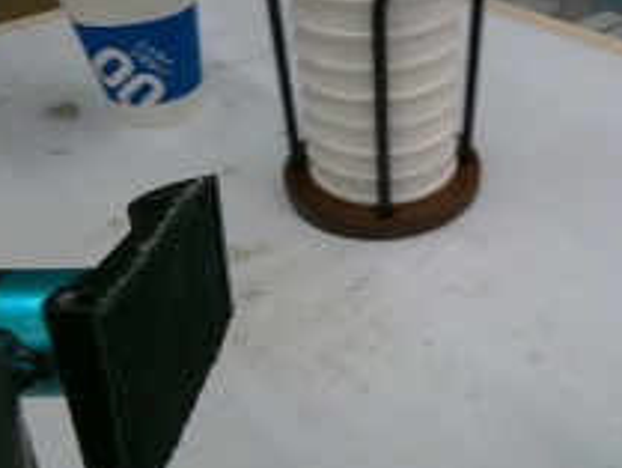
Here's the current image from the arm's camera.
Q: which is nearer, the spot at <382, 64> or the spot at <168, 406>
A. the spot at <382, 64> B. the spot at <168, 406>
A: B
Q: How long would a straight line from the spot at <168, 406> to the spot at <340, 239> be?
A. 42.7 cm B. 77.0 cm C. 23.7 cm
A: C
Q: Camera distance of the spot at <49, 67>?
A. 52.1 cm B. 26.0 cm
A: A
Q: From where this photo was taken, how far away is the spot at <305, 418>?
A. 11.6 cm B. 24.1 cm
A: B
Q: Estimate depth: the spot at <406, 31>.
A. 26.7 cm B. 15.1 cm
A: A
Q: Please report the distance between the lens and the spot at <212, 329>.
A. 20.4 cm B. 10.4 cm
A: B
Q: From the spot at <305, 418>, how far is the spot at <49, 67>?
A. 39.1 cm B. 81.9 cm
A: A
